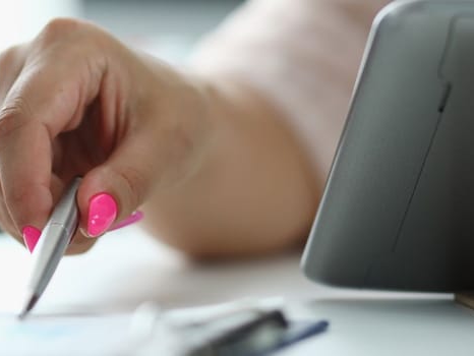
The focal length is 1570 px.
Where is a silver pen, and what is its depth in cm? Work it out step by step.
Location: (53, 244)
Opposite edges: (22, 317), (78, 177)
Span in pixels = √((78 − 22)² + (317 − 177)²) = 151 px
Physical span ≈ 6.3 cm
Distance from the camera = focal length × physical span / span in pixels = 1570 × 6.3 / 151 = 65.5 cm
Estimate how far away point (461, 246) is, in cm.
72.9
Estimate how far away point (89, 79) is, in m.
0.747
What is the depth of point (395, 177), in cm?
69.4
